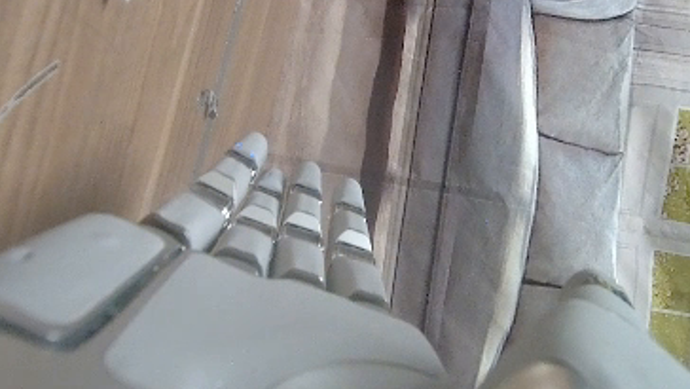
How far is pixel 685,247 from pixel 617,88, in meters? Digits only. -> 0.229
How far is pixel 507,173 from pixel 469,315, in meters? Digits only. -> 0.187
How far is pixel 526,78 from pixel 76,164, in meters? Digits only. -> 0.572
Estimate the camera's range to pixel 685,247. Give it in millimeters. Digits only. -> 614
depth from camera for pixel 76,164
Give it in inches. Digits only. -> 6.8
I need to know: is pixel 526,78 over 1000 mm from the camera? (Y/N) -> N
